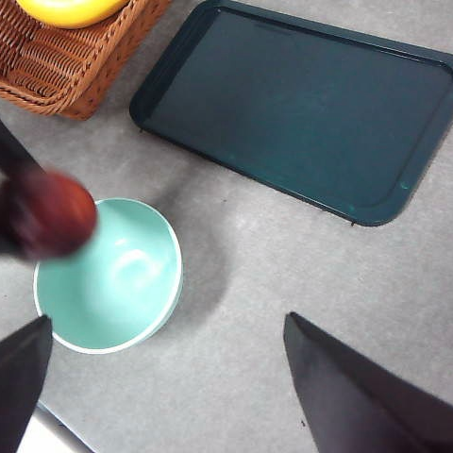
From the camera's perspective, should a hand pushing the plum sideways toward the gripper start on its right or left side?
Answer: Left.
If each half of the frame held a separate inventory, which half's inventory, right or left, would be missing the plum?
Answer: Right.
